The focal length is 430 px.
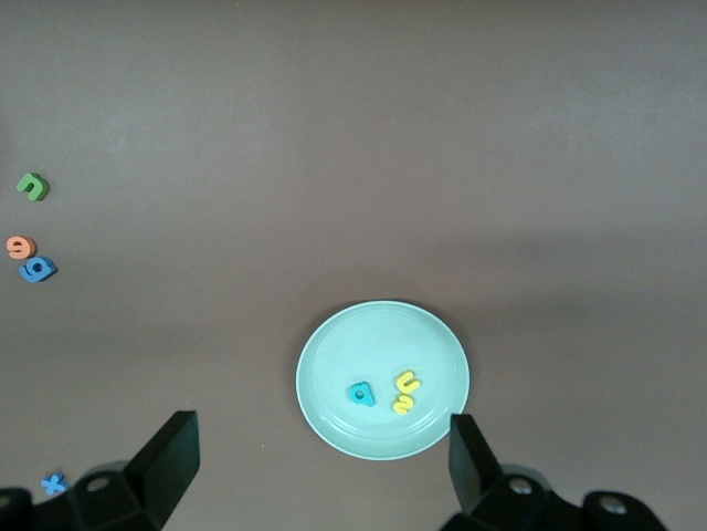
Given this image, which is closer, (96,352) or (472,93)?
(472,93)

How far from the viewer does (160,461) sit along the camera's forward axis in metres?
0.120

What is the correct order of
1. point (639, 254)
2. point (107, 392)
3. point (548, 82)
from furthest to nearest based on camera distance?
point (107, 392) > point (639, 254) > point (548, 82)

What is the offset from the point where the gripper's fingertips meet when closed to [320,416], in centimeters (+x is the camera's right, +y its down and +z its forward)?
(-3.1, 11.8, 34.6)

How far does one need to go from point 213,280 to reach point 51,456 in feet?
1.053

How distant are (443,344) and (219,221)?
28.9 centimetres

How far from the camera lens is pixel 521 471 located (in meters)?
0.539

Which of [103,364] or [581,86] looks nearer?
[581,86]

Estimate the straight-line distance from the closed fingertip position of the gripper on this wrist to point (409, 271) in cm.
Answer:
33.3

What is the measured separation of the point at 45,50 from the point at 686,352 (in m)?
0.787

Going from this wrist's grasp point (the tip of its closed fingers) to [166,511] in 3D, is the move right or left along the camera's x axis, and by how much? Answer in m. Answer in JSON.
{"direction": "left", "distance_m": 0.045}

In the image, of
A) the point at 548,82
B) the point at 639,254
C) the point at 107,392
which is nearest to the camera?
the point at 548,82

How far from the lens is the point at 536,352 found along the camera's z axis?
50.5cm

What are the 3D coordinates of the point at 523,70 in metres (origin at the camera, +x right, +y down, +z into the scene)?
(0.173, -0.204, 0.440)

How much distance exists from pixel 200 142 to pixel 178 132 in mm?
25

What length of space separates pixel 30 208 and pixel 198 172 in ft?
0.641

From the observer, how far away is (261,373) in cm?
51.2

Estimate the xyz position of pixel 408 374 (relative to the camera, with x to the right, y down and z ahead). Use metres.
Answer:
(0.061, 0.126, 0.502)

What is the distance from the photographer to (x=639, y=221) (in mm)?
472

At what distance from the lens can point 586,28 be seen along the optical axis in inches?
16.98

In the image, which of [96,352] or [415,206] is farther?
[96,352]

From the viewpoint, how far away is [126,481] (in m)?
0.112

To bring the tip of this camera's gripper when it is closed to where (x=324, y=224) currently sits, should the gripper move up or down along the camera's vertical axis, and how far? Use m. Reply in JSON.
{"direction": "up", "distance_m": 0.108}

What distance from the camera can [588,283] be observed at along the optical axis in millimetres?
487

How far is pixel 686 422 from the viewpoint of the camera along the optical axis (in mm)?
523

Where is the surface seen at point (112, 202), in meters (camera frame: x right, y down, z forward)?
(-0.270, -0.071, 0.469)

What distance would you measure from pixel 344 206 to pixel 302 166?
6.2 cm
